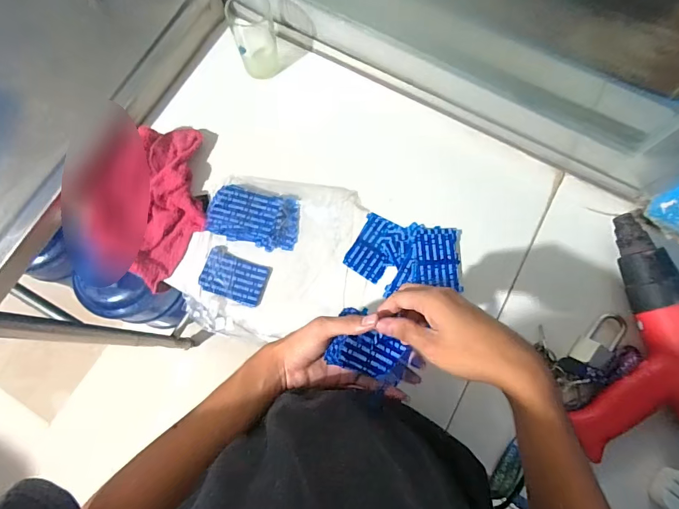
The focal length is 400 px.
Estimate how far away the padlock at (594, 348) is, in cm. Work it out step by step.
Opposite edges: (622, 317), (581, 362)
Real span ≈ 7.6 cm
Apparent span = √((622 - 581)² + (362 - 317)²) = 61 px
Depth = focal length × real span / apparent span = 400 × 7.6 / 61 = 49.8 cm
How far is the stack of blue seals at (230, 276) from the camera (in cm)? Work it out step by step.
Opposite edges: (204, 264), (266, 287)
Real span ≈ 8.8 cm
Apparent span = √((266 - 204)² + (287 - 264)²) = 66 px
Depth = focal length × real span / apparent span = 400 × 8.8 / 66 = 53.3 cm
